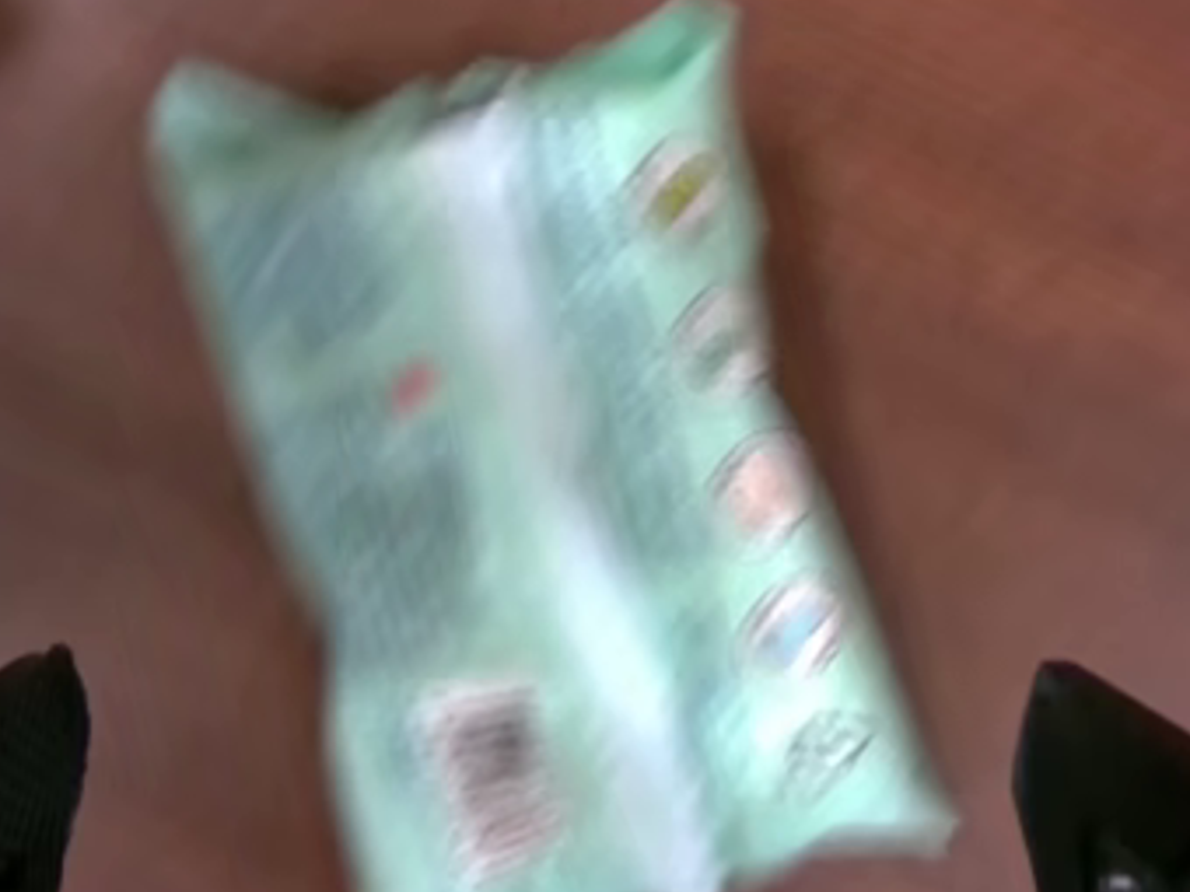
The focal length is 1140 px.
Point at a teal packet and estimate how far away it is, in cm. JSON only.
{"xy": [617, 718], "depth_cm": 14.8}
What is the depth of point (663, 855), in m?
0.150
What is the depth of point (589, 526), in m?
0.146
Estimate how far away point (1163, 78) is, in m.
0.166
